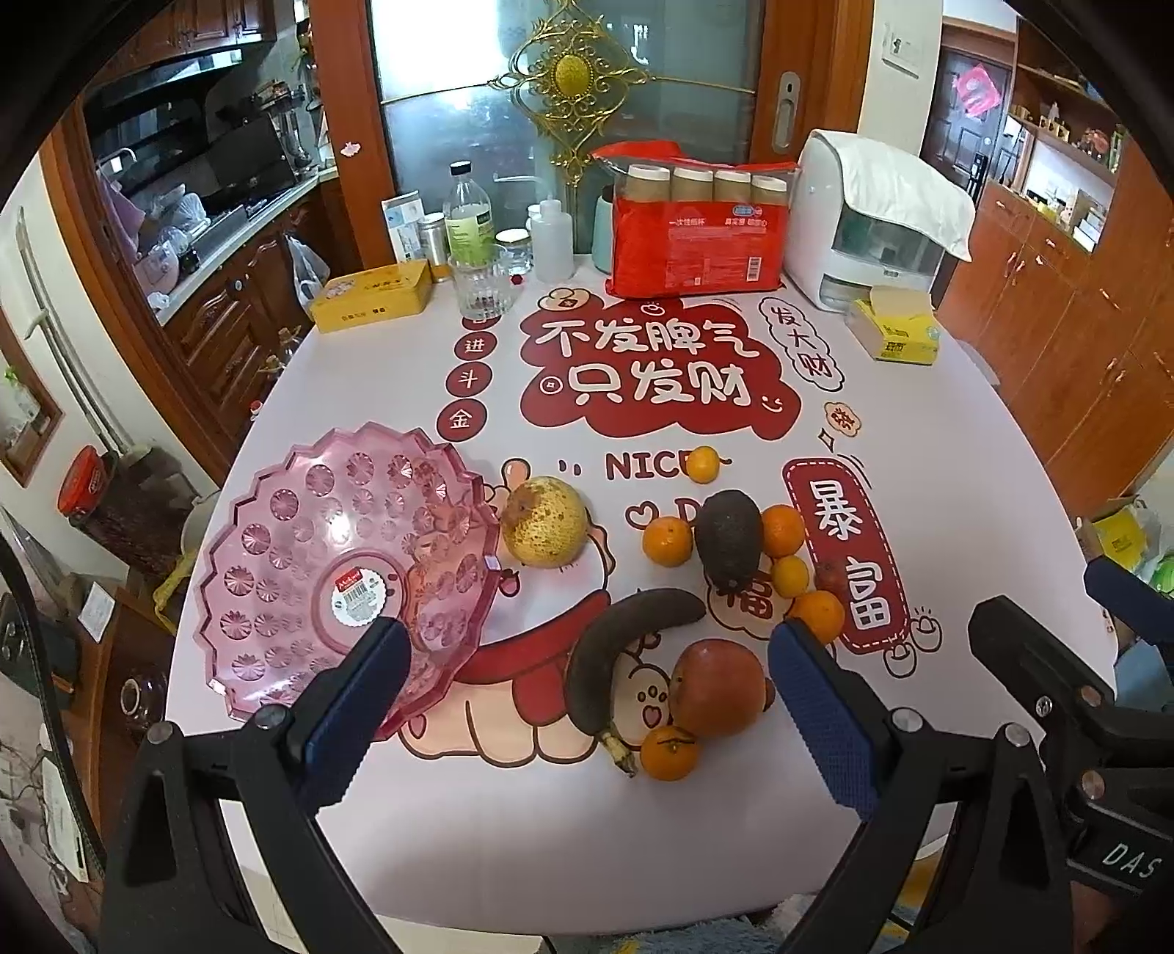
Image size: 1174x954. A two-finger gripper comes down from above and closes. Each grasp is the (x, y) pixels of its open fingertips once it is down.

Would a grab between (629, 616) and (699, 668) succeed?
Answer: No

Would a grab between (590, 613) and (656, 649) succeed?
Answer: Yes

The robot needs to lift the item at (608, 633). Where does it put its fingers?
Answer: [[564, 643], [631, 672]]

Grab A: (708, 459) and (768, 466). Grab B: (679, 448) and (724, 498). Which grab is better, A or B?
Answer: B

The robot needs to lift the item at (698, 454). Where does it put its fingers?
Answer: [[675, 463], [726, 480]]

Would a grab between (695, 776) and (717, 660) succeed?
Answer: No

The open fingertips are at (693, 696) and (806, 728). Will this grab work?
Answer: No

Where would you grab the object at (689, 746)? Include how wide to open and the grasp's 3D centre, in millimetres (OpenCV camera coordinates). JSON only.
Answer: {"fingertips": [[649, 698], [762, 734]], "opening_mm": 83, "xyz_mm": [82, 146, 267]}

